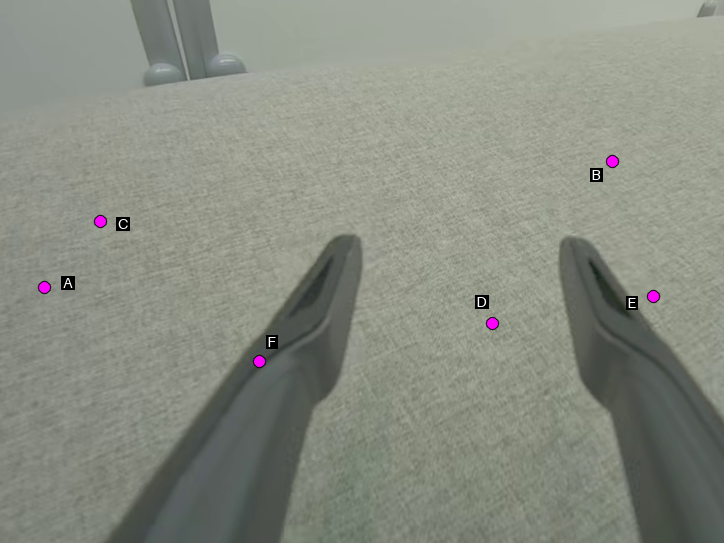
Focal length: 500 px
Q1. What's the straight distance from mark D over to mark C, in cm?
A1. ~13.9 centimetres

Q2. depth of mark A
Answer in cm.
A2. It's 16.4 centimetres away.

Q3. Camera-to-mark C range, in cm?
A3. Its depth is about 18.6 centimetres.

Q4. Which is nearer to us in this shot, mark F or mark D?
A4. Looks like mark F.

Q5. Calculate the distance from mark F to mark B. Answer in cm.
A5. Looks like 19.8 centimetres.

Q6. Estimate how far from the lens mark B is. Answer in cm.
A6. Close to 21.2 centimetres.

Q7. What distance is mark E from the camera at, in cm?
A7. Close to 15.7 centimetres.

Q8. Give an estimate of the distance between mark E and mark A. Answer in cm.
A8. roughly 19.4 centimetres

